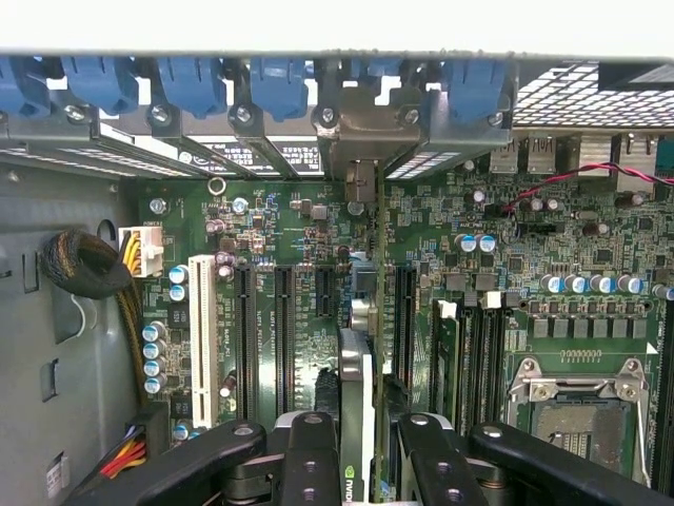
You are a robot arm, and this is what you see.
**Question:** Say the depth of the surface at x=579, y=489. Report lengths in mm.
**Answer:** 78 millimeters

**Question:** The surface at x=553, y=370 is it farther from camera than the surface at x=195, y=138?
**Answer:** yep

**Question:** State how much farther from the camera the surface at x=95, y=162 is than the surface at x=260, y=44. Report lengths in mm.
**Answer:** 84 millimeters

**Question:** How far from the camera would you say the surface at x=595, y=438 is? Report lengths in mm.
**Answer:** 221 millimeters

